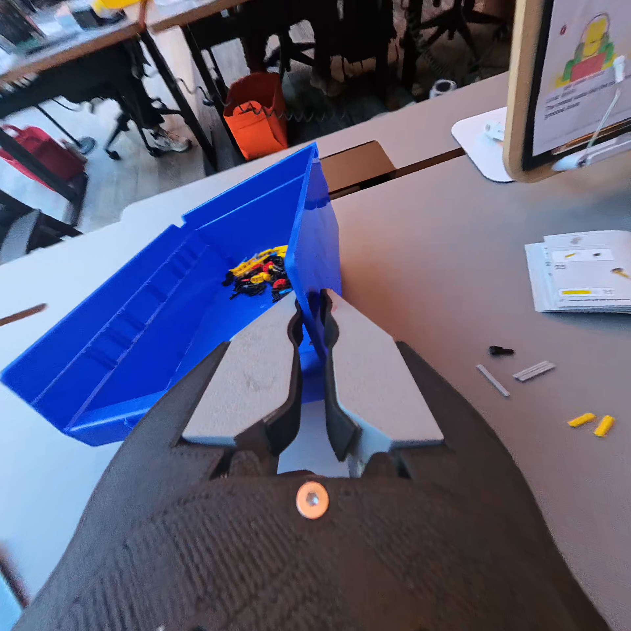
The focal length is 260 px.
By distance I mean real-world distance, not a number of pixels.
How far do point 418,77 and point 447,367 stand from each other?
223.8 centimetres

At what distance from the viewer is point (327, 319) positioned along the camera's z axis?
109mm

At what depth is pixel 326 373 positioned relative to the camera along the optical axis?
3.26 inches

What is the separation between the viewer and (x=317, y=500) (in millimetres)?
52

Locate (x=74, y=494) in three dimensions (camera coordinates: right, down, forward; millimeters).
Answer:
(-300, 223, 330)

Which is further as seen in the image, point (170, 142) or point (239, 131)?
point (170, 142)

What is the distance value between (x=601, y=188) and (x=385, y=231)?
0.980 feet

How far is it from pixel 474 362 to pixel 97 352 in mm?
372

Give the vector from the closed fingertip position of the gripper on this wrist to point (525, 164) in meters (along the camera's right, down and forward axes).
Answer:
(0.247, -0.162, 0.158)

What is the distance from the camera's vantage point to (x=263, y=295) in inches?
12.07

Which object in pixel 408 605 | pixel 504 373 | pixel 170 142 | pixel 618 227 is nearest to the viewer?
pixel 408 605

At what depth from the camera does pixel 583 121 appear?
29.7cm

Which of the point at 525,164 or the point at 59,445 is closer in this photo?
the point at 525,164

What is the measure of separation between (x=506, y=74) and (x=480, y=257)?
0.442 meters

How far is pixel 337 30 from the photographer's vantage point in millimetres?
1666

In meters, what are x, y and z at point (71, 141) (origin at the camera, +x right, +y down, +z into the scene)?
(-2.047, -1.457, 2.221)

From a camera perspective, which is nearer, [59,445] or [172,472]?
[172,472]

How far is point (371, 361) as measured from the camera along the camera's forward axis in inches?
3.41

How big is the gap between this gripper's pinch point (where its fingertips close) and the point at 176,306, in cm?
21.4

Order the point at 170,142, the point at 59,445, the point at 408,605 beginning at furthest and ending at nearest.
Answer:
the point at 170,142 → the point at 59,445 → the point at 408,605

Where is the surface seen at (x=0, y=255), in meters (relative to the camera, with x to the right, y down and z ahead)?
(-0.845, -0.161, 0.710)

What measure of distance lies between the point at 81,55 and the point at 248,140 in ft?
2.504

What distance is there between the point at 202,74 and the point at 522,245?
1898mm

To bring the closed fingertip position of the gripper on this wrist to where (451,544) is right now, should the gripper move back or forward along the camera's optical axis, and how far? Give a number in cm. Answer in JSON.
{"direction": "back", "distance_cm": 10.8}

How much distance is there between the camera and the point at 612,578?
214mm

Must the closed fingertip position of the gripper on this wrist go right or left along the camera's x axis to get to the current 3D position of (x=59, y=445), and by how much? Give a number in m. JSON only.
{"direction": "left", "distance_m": 0.351}

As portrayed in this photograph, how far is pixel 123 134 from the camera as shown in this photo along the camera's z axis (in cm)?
221.3
